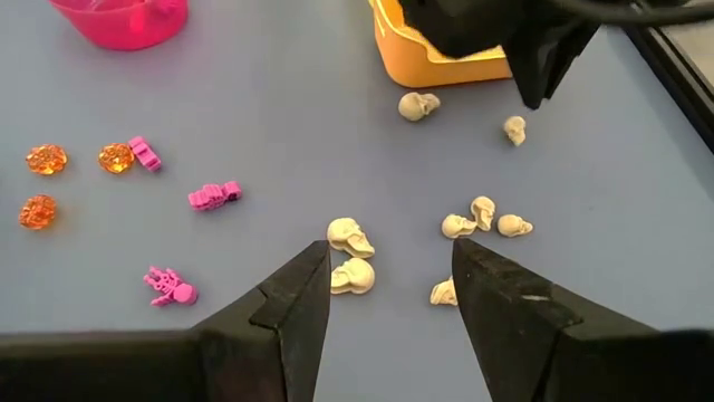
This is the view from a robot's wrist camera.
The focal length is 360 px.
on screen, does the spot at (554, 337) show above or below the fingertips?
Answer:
below
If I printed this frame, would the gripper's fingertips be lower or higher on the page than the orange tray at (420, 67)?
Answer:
lower
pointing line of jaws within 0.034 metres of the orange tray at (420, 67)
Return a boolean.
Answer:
false
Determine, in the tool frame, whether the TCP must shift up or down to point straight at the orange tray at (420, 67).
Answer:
up
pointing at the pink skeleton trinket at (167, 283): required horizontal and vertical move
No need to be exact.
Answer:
0.13 metres to the left and 0.07 metres down
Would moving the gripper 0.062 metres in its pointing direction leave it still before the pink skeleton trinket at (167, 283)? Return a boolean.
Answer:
true
